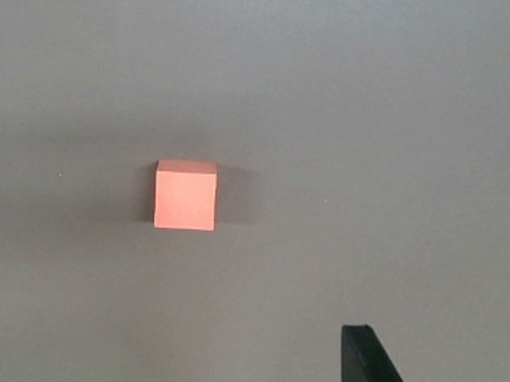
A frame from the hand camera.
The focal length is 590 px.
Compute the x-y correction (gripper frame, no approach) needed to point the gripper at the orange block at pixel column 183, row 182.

Left: 0.8 cm / down: 5.2 cm

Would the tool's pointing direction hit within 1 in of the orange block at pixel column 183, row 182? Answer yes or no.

No

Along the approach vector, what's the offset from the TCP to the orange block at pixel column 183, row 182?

43.7 cm

